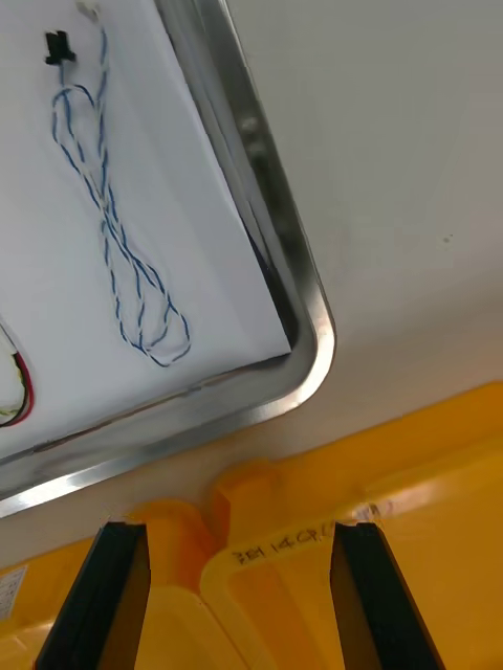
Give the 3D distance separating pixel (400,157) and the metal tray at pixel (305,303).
About 8.5cm
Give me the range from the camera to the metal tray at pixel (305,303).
About 18.9cm
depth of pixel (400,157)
About 19.7cm
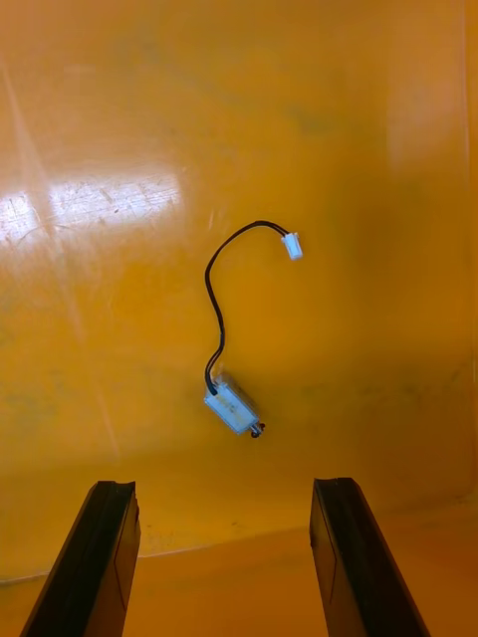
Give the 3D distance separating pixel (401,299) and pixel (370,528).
About 9.1cm
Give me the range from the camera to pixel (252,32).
About 12.5cm
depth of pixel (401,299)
About 14.9cm
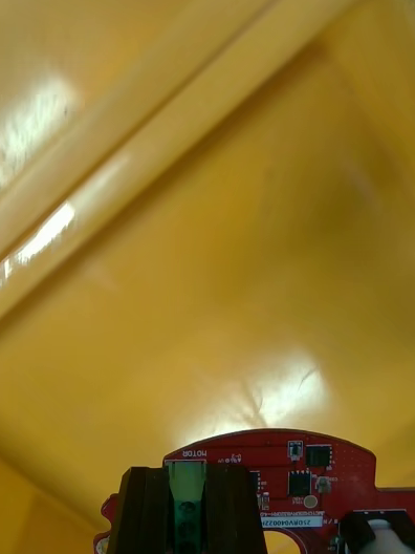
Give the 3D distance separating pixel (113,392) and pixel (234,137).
About 16.2cm
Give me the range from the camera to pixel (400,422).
About 26.8cm
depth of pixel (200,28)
About 18.2cm
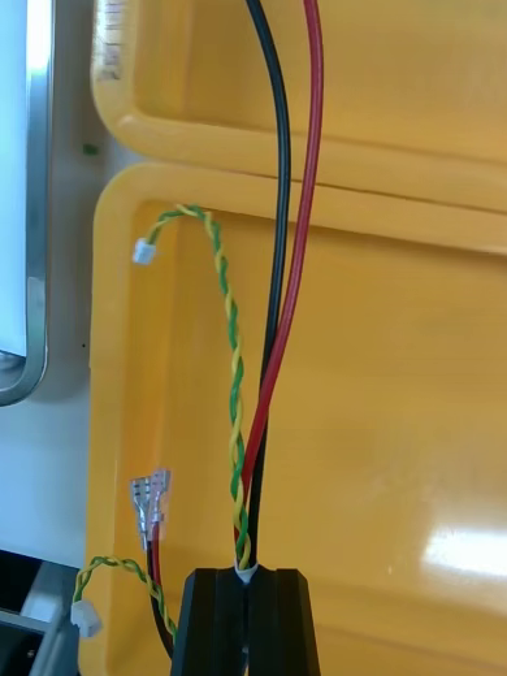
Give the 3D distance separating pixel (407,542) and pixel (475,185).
About 22.5cm
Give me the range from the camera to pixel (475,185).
About 19.2cm
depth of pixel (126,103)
About 19.5cm
